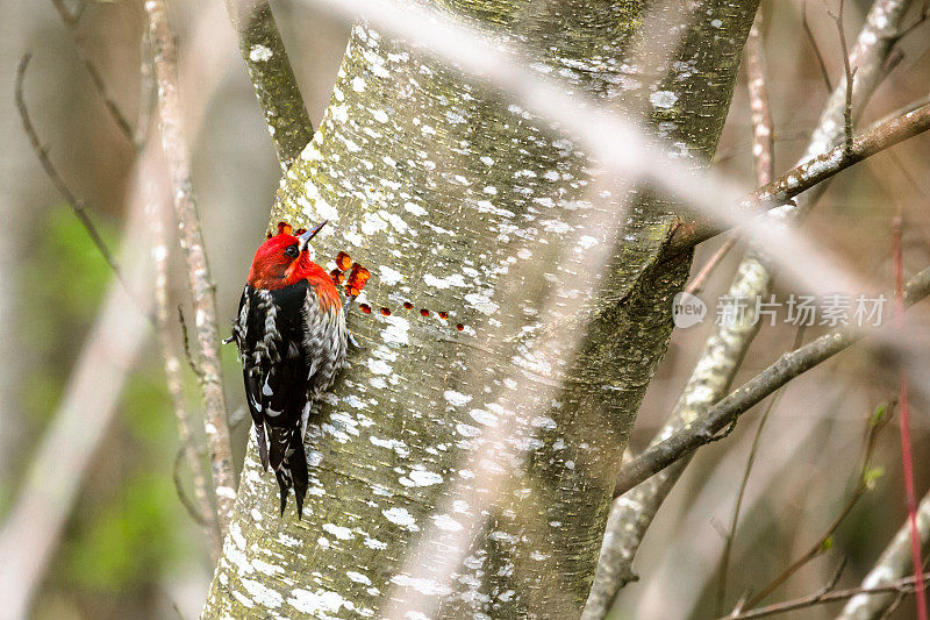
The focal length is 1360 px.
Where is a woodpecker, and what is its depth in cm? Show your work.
Location: (287, 349)
Opposite edges: (283, 514), (290, 226)
Span in pixels = √((290 - 283)² + (514 - 226)²) = 288 px
Physical span ≈ 19.5 cm
Distance = focal length · physical span / span in pixels = 1360 · 19.5 / 288 = 92.1 cm
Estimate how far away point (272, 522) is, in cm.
89.8
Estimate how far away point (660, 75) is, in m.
0.840
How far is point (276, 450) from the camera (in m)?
0.886
